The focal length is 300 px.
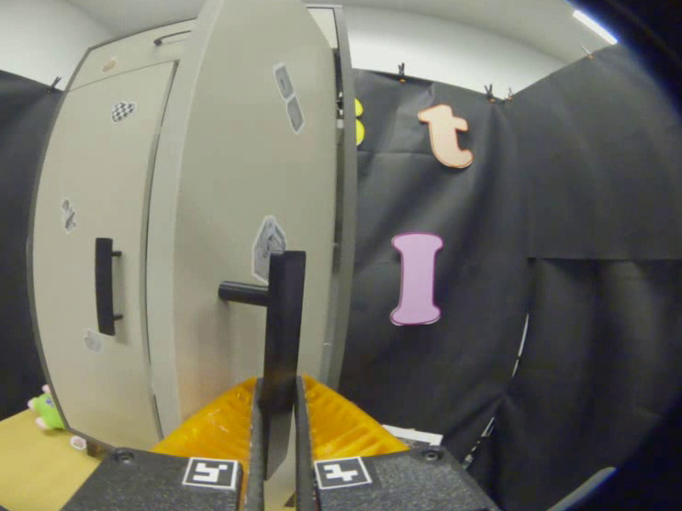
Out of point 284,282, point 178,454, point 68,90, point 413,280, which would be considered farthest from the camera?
point 413,280

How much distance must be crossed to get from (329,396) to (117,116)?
49.0cm

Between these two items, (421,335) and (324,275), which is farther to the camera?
(421,335)

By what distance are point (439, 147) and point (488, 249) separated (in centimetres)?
42.2

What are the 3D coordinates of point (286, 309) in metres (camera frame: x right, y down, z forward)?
(-0.020, 0.024, 0.110)

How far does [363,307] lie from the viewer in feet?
2.92

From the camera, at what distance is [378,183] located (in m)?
0.92

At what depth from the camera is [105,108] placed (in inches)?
11.88

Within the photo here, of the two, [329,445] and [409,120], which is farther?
[409,120]

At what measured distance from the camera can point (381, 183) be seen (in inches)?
36.32

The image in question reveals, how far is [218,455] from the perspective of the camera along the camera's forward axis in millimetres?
66

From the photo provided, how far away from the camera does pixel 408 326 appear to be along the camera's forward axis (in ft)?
2.96

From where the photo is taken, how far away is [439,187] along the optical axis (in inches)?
36.49

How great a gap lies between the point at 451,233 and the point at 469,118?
1.754 feet

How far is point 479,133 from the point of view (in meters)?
0.95

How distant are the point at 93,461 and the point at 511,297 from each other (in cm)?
135.2

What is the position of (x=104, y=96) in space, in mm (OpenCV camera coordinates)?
(-367, -316, 301)

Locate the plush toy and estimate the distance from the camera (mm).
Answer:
[45, 408], 362 mm
